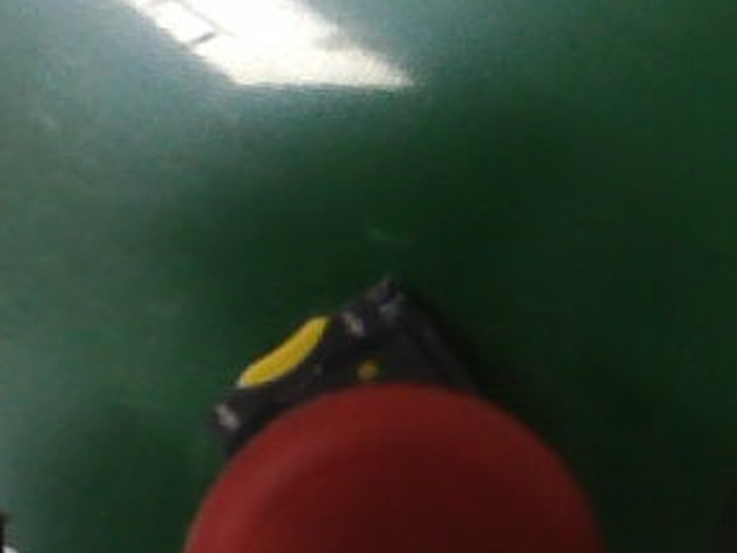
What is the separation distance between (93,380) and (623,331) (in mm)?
77

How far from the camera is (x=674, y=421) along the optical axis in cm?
18.3

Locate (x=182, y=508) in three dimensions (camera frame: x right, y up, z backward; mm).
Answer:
(-27, -34, -184)

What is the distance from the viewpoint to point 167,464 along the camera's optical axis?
183 mm

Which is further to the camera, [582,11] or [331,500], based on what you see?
[582,11]

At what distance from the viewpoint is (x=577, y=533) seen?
0.372 feet

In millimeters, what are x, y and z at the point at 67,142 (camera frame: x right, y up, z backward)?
(-43, 19, -179)

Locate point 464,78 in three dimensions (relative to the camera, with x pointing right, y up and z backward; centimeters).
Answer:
(1.4, 2.8, -17.7)

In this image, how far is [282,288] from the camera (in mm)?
180

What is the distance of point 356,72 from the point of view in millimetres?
177

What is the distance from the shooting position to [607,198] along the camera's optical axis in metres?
0.179

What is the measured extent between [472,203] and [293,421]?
71 millimetres

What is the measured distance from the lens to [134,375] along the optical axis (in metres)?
0.182

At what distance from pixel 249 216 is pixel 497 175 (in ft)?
0.118

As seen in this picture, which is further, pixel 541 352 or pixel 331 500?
pixel 541 352

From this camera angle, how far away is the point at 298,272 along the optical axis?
0.590 ft

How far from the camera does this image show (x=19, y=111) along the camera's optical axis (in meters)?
0.179

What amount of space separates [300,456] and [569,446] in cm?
8.0

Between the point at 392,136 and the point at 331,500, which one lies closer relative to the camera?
the point at 331,500
